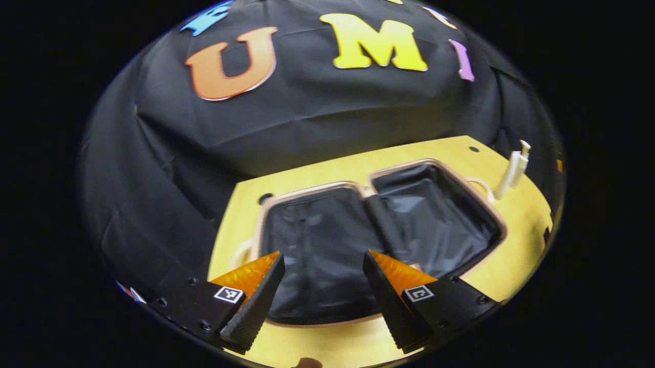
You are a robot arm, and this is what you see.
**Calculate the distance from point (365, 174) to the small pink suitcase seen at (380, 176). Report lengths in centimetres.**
~11 centimetres

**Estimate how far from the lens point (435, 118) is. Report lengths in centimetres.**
It's about 49 centimetres away.

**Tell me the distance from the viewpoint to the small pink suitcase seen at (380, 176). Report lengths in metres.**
I'd say 0.36 metres.

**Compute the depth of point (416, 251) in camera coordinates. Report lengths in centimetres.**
Close to 24 centimetres.

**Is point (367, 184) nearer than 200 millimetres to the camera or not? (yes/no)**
No

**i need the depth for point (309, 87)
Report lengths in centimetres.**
Roughly 38 centimetres from the viewpoint.

